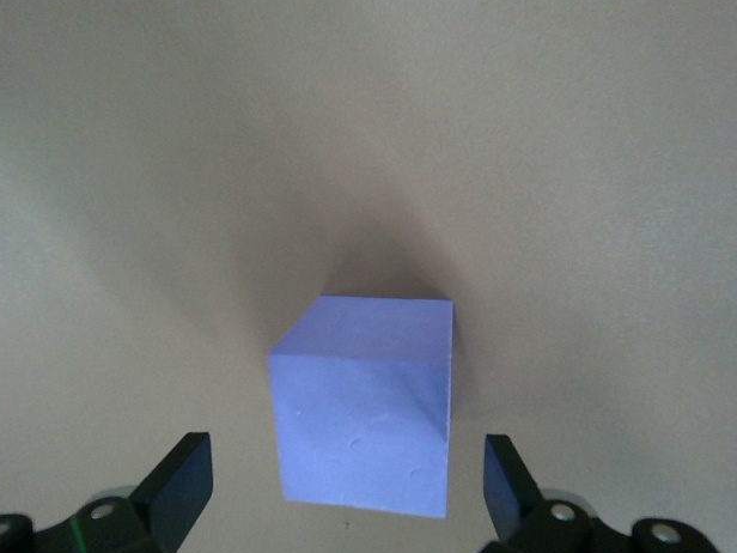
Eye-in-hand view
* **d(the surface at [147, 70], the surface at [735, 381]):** 27.5 cm
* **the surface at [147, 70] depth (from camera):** 19.5 cm
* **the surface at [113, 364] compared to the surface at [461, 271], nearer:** the surface at [461, 271]
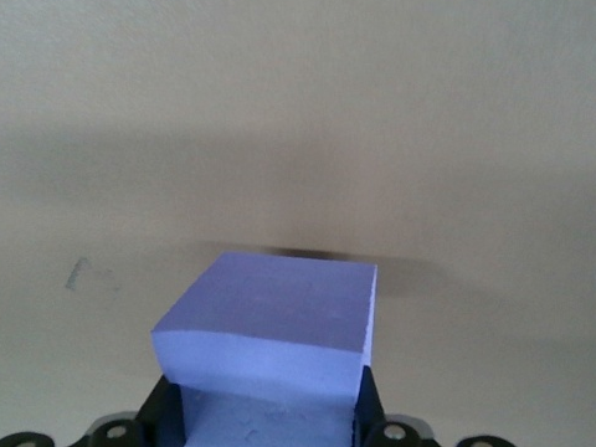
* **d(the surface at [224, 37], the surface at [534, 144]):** 12.7 cm
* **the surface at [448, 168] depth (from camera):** 19.0 cm
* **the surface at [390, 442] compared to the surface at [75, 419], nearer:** the surface at [390, 442]
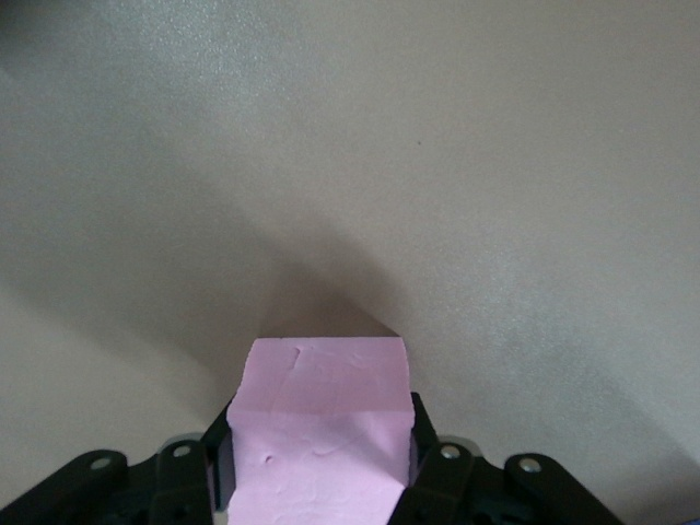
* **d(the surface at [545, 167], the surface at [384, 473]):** 12.9 cm
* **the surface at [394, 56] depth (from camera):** 16.0 cm
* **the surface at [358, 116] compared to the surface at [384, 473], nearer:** the surface at [384, 473]
